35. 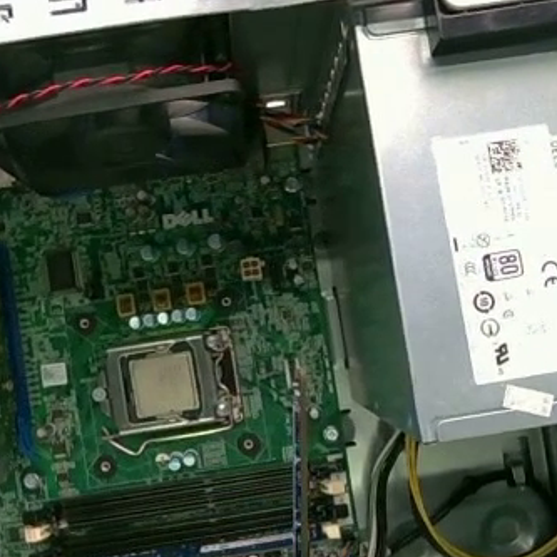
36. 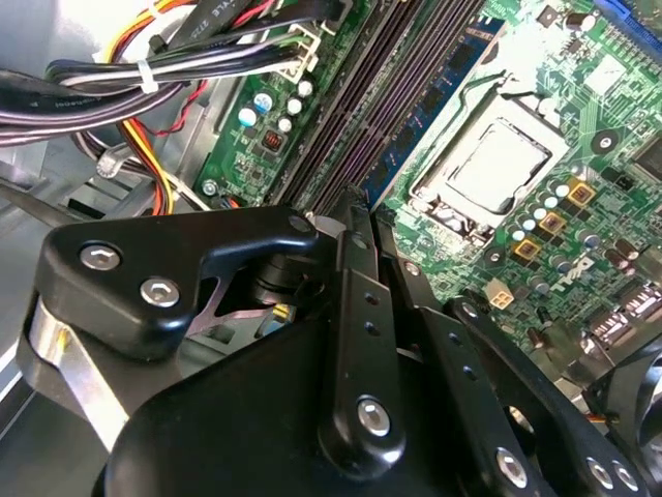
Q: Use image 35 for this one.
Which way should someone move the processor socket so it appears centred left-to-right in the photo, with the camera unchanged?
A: right
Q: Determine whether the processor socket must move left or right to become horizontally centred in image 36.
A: left
